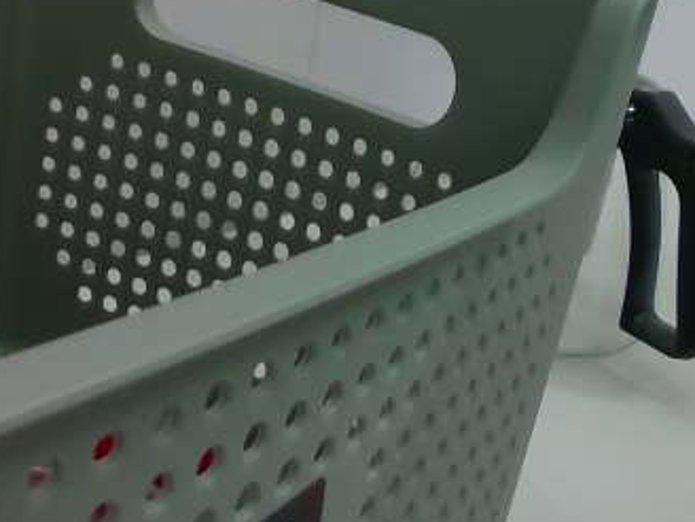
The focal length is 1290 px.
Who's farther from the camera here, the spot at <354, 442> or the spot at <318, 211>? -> the spot at <318, 211>
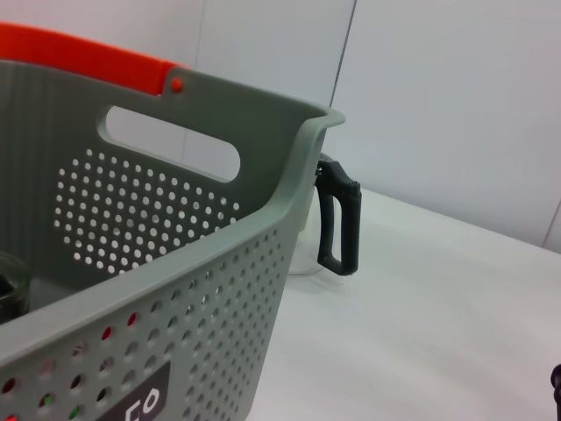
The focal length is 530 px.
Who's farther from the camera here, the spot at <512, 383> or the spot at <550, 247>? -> the spot at <550, 247>
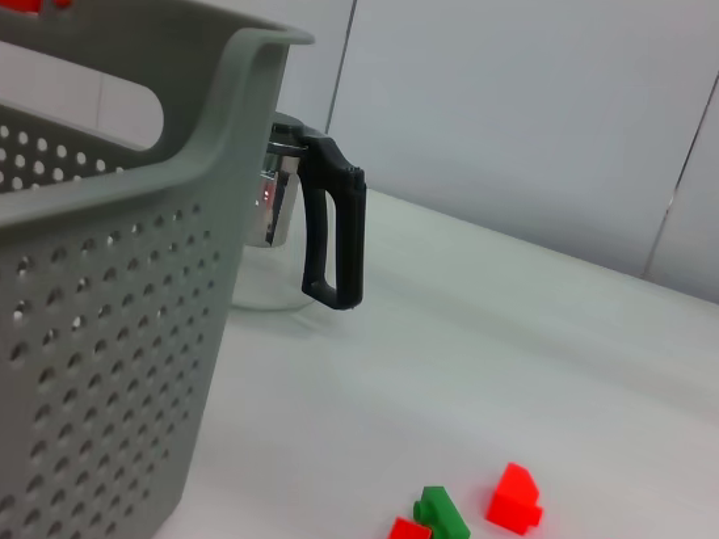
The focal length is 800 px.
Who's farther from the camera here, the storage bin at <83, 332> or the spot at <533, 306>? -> the spot at <533, 306>
